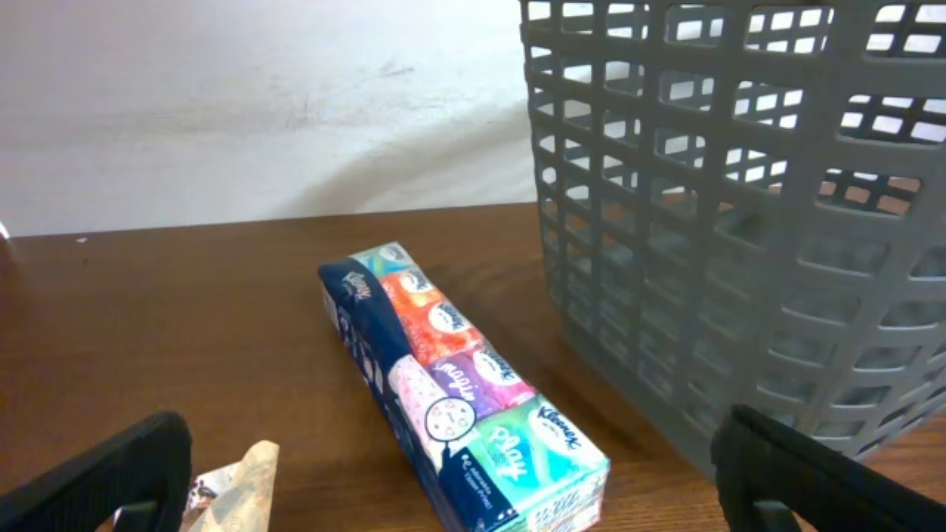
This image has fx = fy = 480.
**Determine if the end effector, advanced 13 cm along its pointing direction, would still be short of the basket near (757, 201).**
no

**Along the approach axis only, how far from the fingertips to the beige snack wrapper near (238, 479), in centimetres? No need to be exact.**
6

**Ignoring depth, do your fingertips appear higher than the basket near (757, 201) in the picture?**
no

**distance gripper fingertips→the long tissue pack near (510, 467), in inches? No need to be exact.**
5

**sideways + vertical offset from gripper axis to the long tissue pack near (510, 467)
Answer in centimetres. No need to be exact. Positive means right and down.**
2, 11

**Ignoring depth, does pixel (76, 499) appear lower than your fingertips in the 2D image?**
yes

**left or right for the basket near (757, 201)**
right

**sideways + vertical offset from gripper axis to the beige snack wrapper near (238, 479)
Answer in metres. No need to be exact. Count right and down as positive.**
-0.09, 0.09

